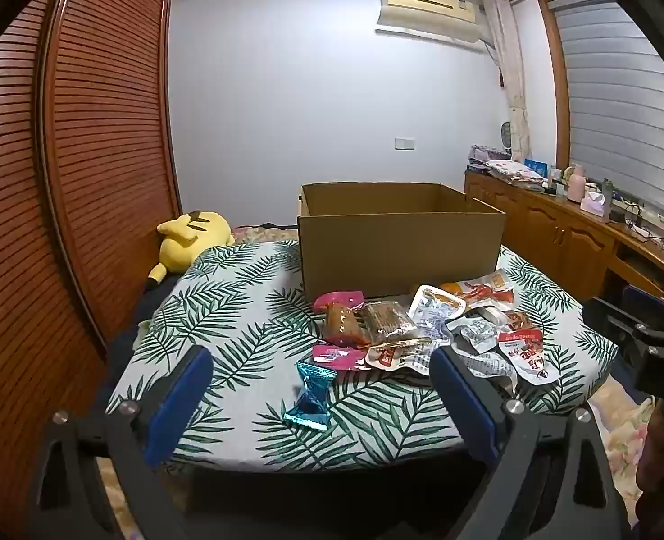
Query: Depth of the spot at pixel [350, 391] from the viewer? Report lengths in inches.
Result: 9.7 inches or so.
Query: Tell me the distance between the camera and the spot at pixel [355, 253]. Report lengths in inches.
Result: Roughly 14.0 inches.
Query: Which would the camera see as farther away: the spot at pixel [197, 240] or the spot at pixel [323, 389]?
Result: The spot at pixel [197, 240] lies farther out.
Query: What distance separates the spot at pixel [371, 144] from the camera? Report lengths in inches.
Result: The depth is 80.0 inches.
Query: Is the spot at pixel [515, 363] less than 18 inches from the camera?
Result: Yes
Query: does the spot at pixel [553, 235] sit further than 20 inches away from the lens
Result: Yes
